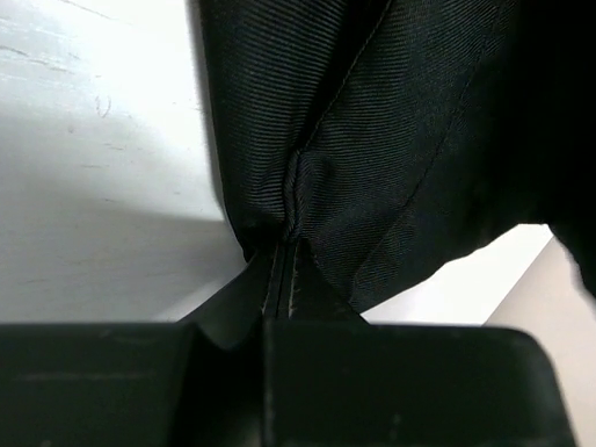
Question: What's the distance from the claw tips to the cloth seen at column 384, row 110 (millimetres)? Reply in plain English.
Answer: Something like 53 mm.

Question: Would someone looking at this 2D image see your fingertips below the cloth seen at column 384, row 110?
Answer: Yes.

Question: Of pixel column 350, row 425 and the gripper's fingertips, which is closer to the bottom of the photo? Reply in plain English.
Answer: Pixel column 350, row 425 is closer to the bottom edge than the gripper's fingertips.

